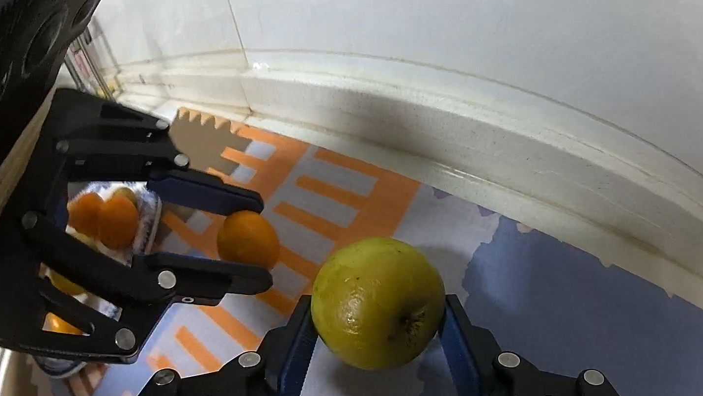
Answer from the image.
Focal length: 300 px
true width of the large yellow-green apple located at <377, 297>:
4.7 cm
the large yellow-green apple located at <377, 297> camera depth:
9.4 cm
